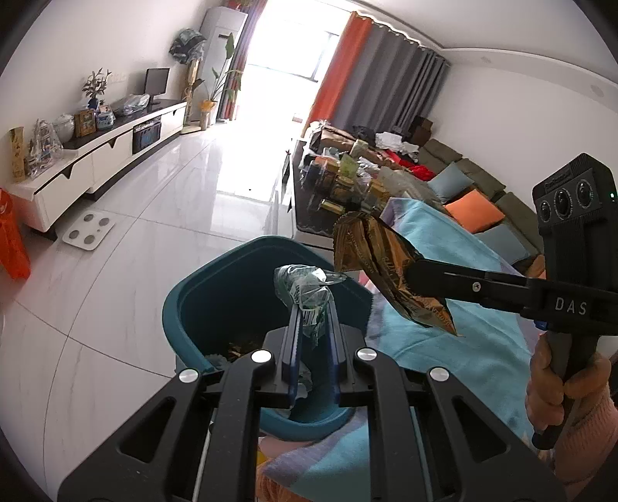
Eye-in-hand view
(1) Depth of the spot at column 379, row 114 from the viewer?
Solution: 3.21 m
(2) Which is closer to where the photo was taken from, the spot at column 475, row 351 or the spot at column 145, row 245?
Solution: the spot at column 475, row 351
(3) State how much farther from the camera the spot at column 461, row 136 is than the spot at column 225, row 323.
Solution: 2.12 m
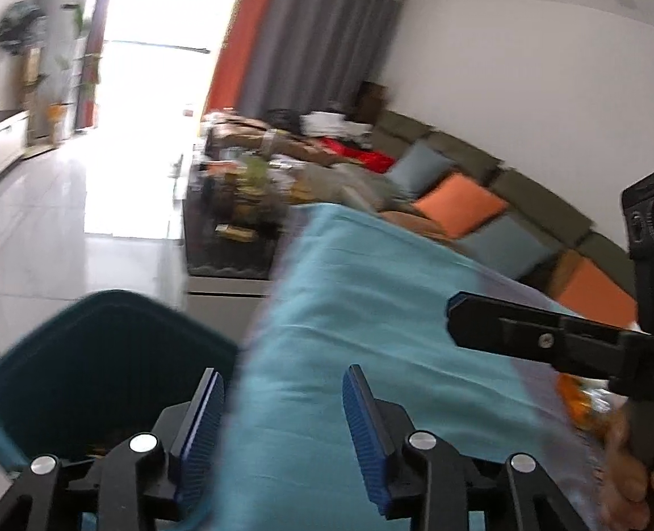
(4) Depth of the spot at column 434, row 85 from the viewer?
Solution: 2.79 m
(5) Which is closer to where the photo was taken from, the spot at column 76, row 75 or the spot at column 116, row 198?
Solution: the spot at column 116, row 198
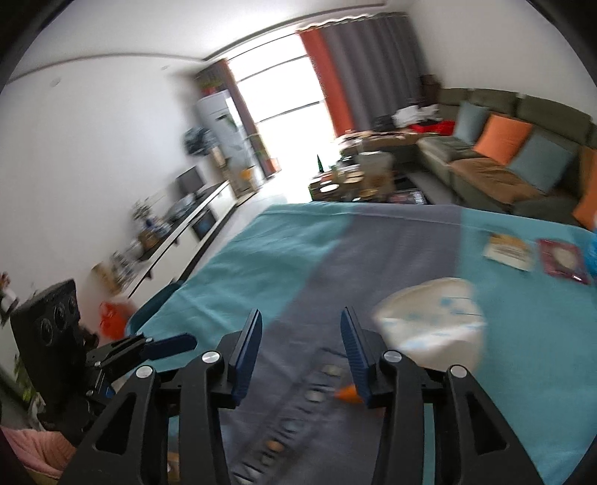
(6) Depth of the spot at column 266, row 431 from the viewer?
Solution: 0.15 m
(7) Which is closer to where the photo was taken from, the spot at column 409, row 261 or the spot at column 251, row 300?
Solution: the spot at column 409, row 261
